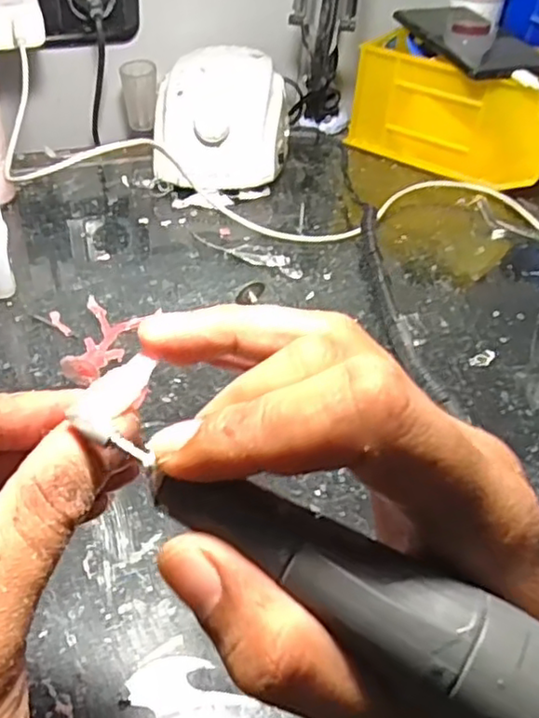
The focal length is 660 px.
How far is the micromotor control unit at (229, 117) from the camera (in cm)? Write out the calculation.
Edge pixels: (222, 45), (222, 190)
Real size ≈ 12.1 cm
Size in the image = 190 − 45 = 145 px
Distance from the camera = focal length × real size / size in the image = 660 × 12.1 / 145 = 55.1 cm
